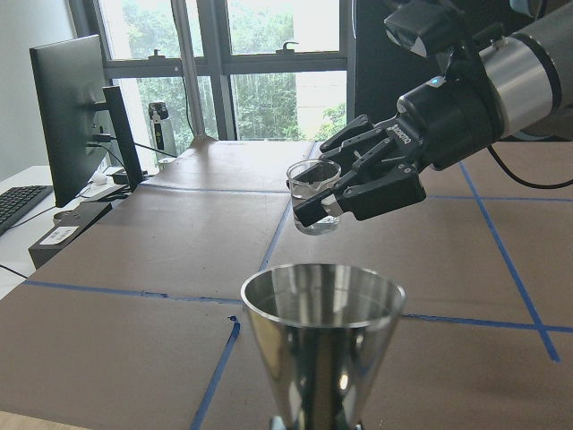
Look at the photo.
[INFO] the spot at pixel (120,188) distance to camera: 47.1 in
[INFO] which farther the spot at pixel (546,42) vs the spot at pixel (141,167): the spot at pixel (141,167)
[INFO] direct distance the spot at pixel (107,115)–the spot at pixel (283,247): 27.4 in
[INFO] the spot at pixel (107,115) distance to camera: 44.7 in
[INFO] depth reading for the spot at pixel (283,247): 29.9 in
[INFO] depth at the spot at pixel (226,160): 47.5 in
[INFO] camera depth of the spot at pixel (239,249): 30.0 in
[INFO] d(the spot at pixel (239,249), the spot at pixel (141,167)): 23.9 in
